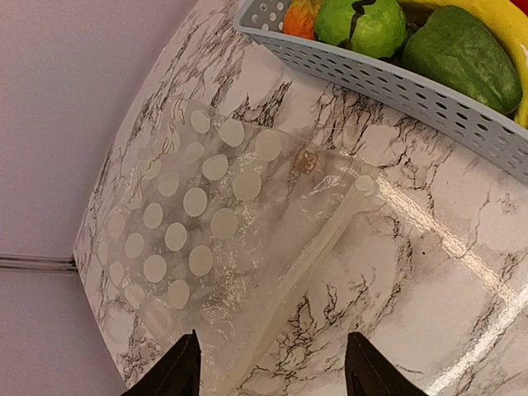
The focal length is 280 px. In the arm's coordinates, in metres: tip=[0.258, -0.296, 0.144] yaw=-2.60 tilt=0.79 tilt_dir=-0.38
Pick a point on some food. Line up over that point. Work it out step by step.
Food: pixel (369, 28)
Where the gripper would land: (363, 292)
Gap right in the image ~ 0.042 m
Gap up in the image ~ 0.181 m
Image right, in the arm's axes = (cos(yaw), sin(yaw)) = (cos(-2.60), sin(-2.60)) = (-0.857, -0.516)
Image up, in the arm's axes = (-sin(yaw), cos(yaw)) = (0.516, -0.857)
Move = gap right * image right + gap up * image up = 0.042 * (-0.857, -0.516) + 0.181 * (0.516, -0.857) = (0.057, -0.177) m
Target = tip + move = (0.258, -0.296) + (0.057, -0.177) = (0.315, -0.473) m
Length of the move = sqrt(0.057**2 + (-0.177)**2) = 0.186 m
Lined up already (within 0.02 m)? 0.186 >= 0.02, so no
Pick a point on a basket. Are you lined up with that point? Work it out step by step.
Basket: pixel (475, 125)
Where the gripper would land: (363, 292)
Gap right in the image ~ 0.095 m
Gap up in the image ~ 0.103 m
Image right, in the arm's axes = (cos(yaw), sin(yaw)) = (cos(-2.60), sin(-2.60)) = (-0.857, -0.516)
Image up, in the arm's axes = (-sin(yaw), cos(yaw)) = (0.516, -0.857)
Move = gap right * image right + gap up * image up = 0.095 * (-0.857, -0.516) + 0.103 * (0.516, -0.857) = (-0.028, -0.137) m
Target = tip + move = (0.258, -0.296) + (-0.028, -0.137) = (0.230, -0.433) m
Length of the move = sqrt((-0.028)**2 + (-0.137)**2) = 0.140 m
Lined up (within 0.02 m)? 0.140 >= 0.02, so no
